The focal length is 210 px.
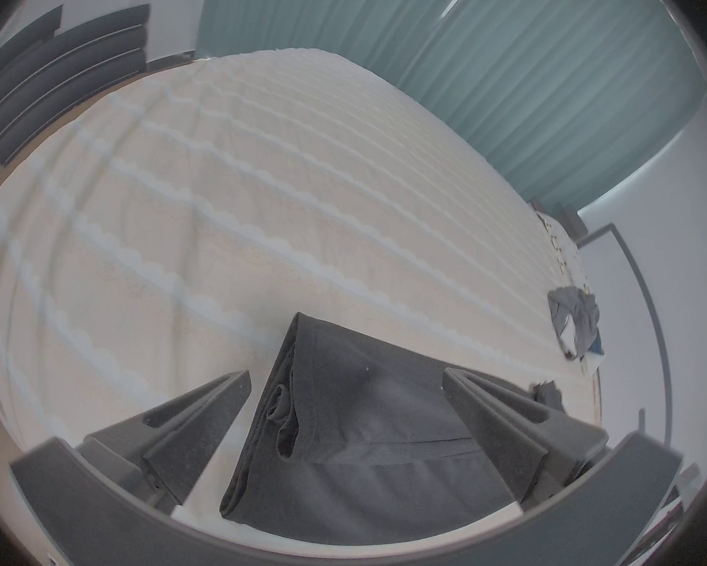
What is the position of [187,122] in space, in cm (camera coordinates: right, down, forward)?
(-21.6, -20.9, 18.0)

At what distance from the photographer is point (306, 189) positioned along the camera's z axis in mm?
228

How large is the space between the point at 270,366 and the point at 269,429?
45 mm

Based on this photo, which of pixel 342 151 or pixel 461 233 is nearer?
pixel 342 151

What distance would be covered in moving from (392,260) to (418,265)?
0.138 feet

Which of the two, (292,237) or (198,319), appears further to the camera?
(292,237)

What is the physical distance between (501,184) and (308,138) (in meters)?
1.00

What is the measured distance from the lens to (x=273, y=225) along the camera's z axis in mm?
190

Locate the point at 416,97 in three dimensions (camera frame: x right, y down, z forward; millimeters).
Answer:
(405, -1145, 995)

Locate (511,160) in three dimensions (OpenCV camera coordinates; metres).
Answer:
(1.101, -0.827, 1.102)

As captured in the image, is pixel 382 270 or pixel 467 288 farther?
pixel 467 288

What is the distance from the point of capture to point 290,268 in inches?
7.18

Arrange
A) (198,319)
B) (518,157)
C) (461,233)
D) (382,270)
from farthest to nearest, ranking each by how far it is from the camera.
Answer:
(518,157) → (461,233) → (382,270) → (198,319)

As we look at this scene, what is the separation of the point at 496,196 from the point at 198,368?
35.86 inches

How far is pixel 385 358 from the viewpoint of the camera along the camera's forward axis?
0.18 m

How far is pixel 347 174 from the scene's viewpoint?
10.79 inches

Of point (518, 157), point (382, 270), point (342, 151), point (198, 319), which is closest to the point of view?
point (198, 319)

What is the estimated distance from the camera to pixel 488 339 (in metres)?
0.28

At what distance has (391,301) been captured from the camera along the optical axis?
222 millimetres

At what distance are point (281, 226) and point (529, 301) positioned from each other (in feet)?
1.83

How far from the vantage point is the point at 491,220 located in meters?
0.49

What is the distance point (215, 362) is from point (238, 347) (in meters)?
0.02

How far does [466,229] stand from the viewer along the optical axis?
383 mm
